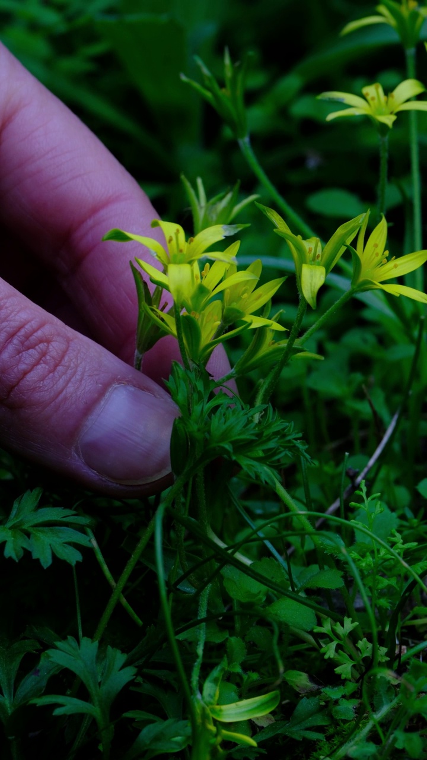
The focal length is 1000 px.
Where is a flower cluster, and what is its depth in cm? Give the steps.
Location: (202, 290)
Endpoints: (111, 230), (269, 344)
Span in the image = sqrt((269 - 111)**2 + (344 - 230)**2) = 195 px
Actual span ~ 3.1 cm
Depth = focal length * actual span / span in the image = 1000 * 3.1 / 195 = 15.9 cm
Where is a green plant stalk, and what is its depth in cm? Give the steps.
Location: (169, 620)
Endpoints: (159, 506), (194, 743)
Span in the image = sqrt((194 - 159)**2 + (743 - 506)**2) = 240 px
Actual span ~ 3.3 cm
Depth = focal length * actual span / span in the image = 1000 * 3.3 / 240 = 13.8 cm
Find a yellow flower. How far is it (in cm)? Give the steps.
Location: (180, 243)
Endpoints: (102, 238), (245, 227)
Span in the image = sqrt((245 - 102)**2 + (238 - 227)**2) = 143 px
Actual span ~ 2.3 cm
Depth = focal length * actual span / span in the image = 1000 * 2.3 / 143 = 16.1 cm
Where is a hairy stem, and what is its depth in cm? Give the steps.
Location: (283, 358)
Endpoints: (256, 405), (306, 301)
Span in the image = sqrt((306 - 256)**2 + (405 - 301)**2) = 115 px
Actual span ~ 1.9 cm
Depth = focal length * actual span / span in the image = 1000 * 1.9 / 115 = 16.5 cm
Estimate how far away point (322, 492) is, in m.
0.209
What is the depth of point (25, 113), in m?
0.233
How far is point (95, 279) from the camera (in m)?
0.231
